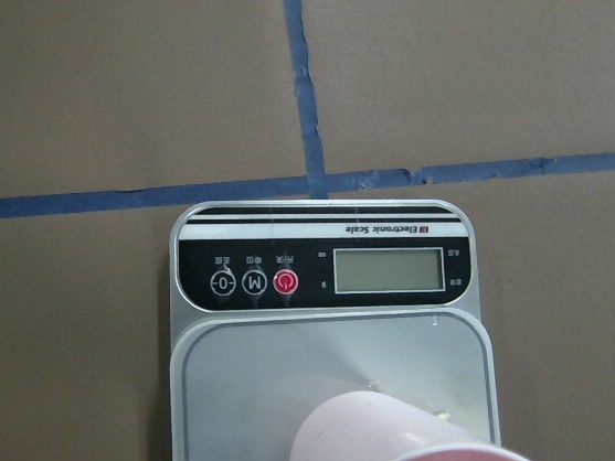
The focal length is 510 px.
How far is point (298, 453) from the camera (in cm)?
20.5
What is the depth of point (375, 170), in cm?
27.3
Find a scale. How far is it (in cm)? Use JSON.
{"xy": [307, 302], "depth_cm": 24.0}
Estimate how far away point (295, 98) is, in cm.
27.2
